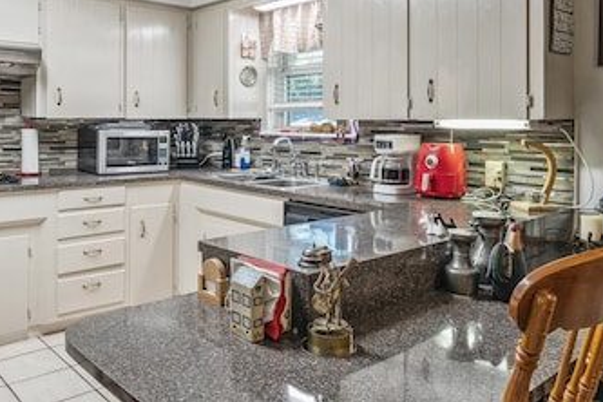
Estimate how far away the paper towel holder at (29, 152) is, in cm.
363.3
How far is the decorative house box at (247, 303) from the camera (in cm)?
130.3
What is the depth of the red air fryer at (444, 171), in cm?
282.2
